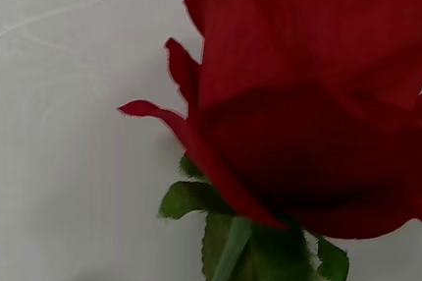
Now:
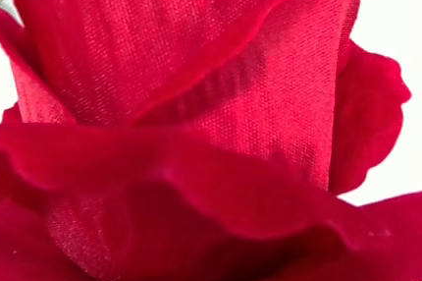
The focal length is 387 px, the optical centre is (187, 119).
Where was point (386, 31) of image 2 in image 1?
out of view
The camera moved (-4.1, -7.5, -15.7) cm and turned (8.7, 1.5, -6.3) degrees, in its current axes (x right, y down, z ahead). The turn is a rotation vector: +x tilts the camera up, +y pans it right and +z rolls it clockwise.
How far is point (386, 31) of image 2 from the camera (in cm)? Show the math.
Match in image 1: out of view, so can't triangulate
Depth ≈ 34.9 cm
